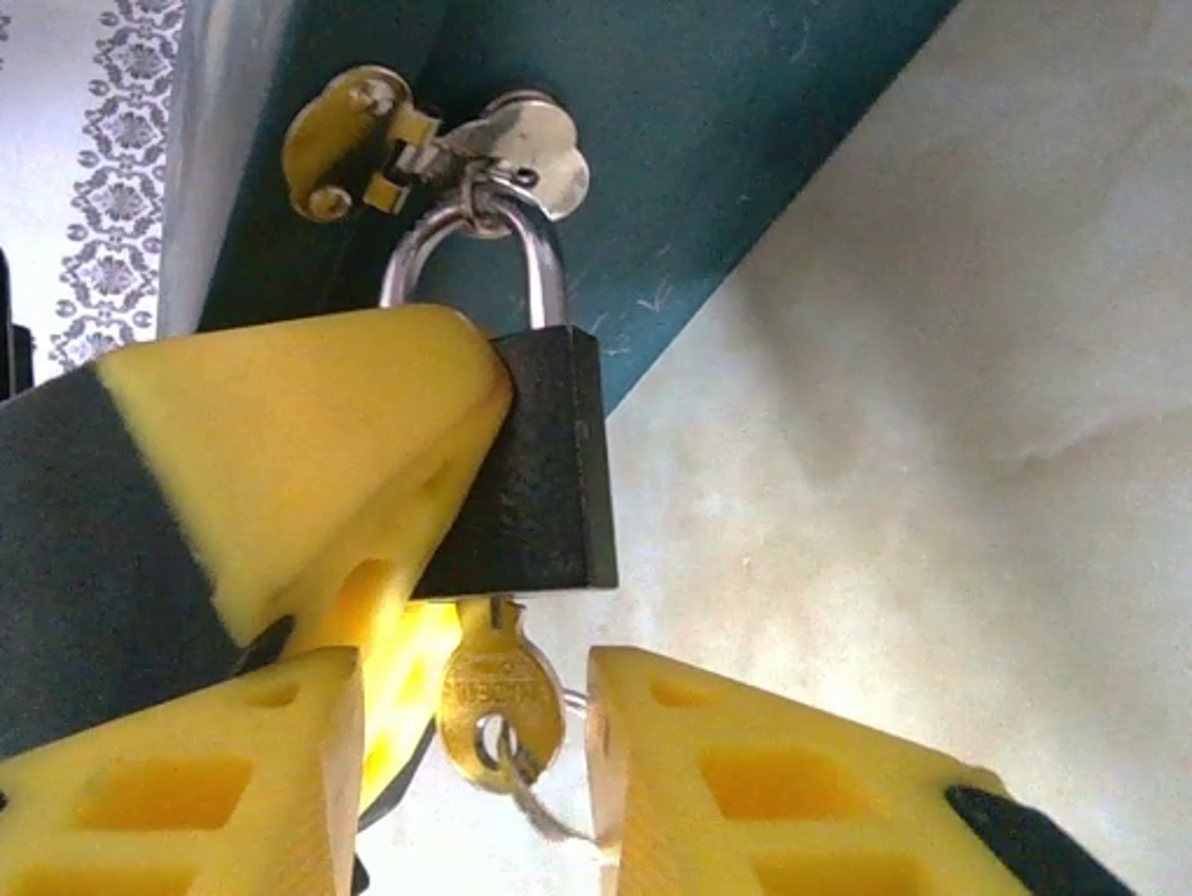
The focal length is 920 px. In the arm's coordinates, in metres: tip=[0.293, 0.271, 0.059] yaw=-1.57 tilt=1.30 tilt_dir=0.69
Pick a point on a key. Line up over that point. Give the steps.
Key: pixel (499, 686)
Where the gripper would land: (476, 692)
Offset right in the image ≈ -0.002 m
Offset up in the image ≈ 0.001 m
Image right, in the arm's axes = (cos(yaw), sin(yaw)) = (cos(-1.57), sin(-1.57)) = (0.001, -1.000)
Image up, in the arm's axes = (-sin(yaw), cos(yaw)) = (1.000, 0.001)
Move = offset right × image right + offset up × image up = -0.002 × (0.001, -1.000) + 0.001 × (1.000, 0.001) = (0.001, 0.002) m
New position = tip + move = (0.293, 0.271) + (0.001, 0.002) = (0.294, 0.273) m
Distance to move = √(0.001² + 0.002²) = 0.002 m
Lined up before the move (within 0.02 m)? 0.002 < 0.02, so yes
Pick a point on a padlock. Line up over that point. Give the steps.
Padlock: pixel (534, 527)
Where the gripper would land: (476, 692)
Offset right in the image ≈ 0.005 m
Offset up in the image ≈ 0.016 m
Image right, in the arm's axes = (cos(yaw), sin(yaw)) = (cos(-1.57), sin(-1.57)) = (0.001, -1.000)
Image up, in the arm's axes = (-sin(yaw), cos(yaw)) = (1.000, 0.001)
Move = offset right × image right + offset up × image up = 0.005 × (0.001, -1.000) + 0.016 × (1.000, 0.001) = (0.016, -0.005) m
New position = tip + move = (0.293, 0.271) + (0.016, -0.005) = (0.309, 0.266) m
Distance to move = √(0.016² + (-0.005)²) = 0.017 m
Lined up before the move (within 0.02 m)? 0.017 < 0.02, so yes
